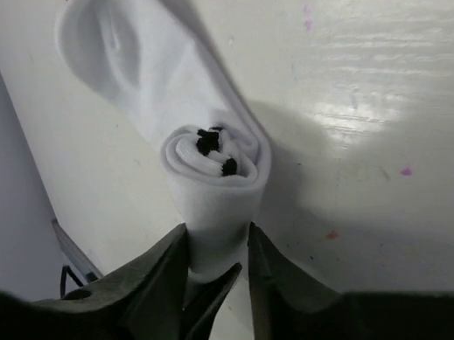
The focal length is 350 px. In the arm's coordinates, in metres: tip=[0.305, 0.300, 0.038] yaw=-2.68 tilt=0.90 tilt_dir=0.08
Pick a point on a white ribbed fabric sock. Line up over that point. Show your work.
White ribbed fabric sock: pixel (121, 40)
Spot straight below the gripper: (217, 234)
Offset right in the picture ~ -0.074 m
Offset up in the picture ~ 0.069 m
Picture right, in the arm's axes = (cos(yaw), sin(yaw)) = (cos(-2.68), sin(-2.68)) = (-0.895, -0.445)
Picture up, in the arm's axes = (-sin(yaw), cos(yaw)) = (0.445, -0.895)
Move = offset right * picture right + offset up * picture up = -0.074 * (-0.895, -0.445) + 0.069 * (0.445, -0.895) = (0.097, -0.029) m
New position = tip + move = (0.305, 0.300) + (0.097, -0.029) = (0.402, 0.271) m
Length of the move = sqrt(0.097**2 + (-0.029)**2) = 0.101 m
Already lined up (within 0.02 m)? 0.101 >= 0.02, so no
